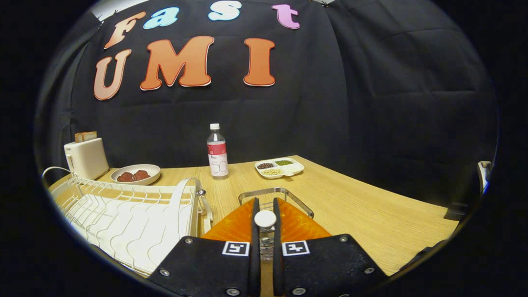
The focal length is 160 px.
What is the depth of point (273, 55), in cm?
72.9
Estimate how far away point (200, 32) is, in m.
0.61
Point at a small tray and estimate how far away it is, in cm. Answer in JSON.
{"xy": [289, 169], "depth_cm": 47.9}
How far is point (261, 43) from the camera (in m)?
0.70
